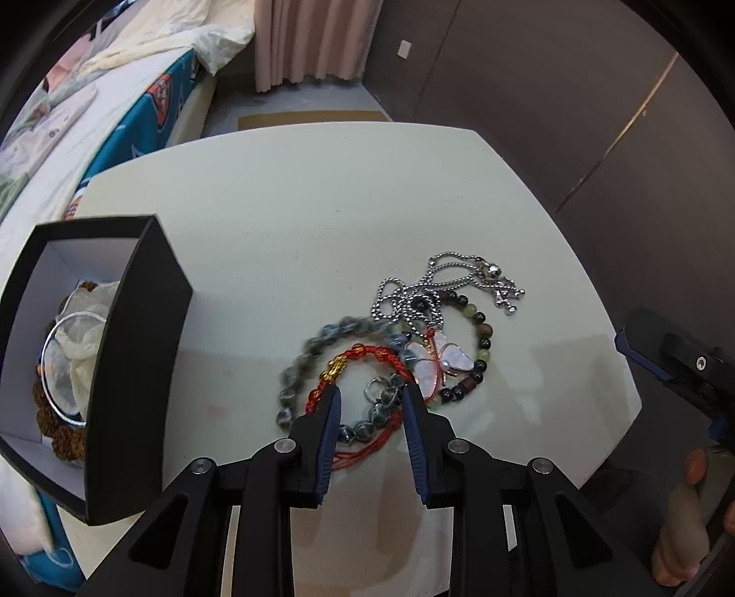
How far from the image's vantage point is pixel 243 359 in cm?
12.6

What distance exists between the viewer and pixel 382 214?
18.5cm

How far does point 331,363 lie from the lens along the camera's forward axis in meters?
0.133

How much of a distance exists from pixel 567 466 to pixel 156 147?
70.3 cm

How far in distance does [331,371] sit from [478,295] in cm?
10.6

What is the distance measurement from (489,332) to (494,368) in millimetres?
22

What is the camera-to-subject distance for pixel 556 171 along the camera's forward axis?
493 millimetres

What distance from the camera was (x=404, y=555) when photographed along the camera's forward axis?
0.099 metres

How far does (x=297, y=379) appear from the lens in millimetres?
128

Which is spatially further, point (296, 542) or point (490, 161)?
point (490, 161)

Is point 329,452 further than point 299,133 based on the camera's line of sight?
No

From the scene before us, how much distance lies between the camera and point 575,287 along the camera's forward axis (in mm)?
198

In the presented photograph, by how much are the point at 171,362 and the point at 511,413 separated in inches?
7.22

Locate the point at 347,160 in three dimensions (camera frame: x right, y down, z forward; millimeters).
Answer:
(-18, -128, 204)

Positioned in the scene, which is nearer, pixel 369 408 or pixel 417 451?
pixel 417 451

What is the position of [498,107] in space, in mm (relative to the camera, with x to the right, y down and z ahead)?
(364, -601, 572)

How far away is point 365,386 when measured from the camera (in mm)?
134
